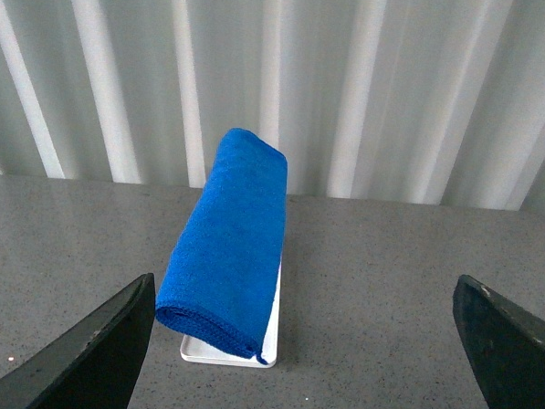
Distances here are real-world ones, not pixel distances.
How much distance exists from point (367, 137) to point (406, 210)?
164 mm

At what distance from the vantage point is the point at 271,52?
0.590 meters

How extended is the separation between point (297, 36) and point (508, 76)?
0.363 metres

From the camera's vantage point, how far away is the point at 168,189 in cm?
72.3

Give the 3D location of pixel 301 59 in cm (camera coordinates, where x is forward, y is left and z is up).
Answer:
(60.0, -4.8, 23.7)

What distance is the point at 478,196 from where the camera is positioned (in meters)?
0.735

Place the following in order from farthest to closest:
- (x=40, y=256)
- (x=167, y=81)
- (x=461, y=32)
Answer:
(x=167, y=81)
(x=461, y=32)
(x=40, y=256)

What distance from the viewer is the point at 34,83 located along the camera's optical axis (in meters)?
0.620

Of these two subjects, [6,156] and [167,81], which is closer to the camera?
[167,81]

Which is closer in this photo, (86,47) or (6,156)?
(86,47)

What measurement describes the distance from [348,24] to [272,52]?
126 millimetres

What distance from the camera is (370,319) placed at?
17.89 inches

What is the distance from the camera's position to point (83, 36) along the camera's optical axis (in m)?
0.584

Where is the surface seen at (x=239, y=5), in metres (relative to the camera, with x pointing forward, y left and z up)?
(0.577, 0.052, 0.313)

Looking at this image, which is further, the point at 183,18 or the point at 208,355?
the point at 183,18

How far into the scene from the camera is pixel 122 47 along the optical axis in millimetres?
601

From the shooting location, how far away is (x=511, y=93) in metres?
0.628

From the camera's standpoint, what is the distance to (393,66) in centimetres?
60.2

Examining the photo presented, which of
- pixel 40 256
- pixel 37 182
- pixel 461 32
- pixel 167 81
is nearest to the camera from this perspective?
pixel 40 256

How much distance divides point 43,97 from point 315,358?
627 millimetres

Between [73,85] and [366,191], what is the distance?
59.0 centimetres

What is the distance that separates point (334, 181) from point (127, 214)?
39.0 centimetres

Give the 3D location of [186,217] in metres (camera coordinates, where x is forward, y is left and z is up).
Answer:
(0.634, 0.149, -0.023)
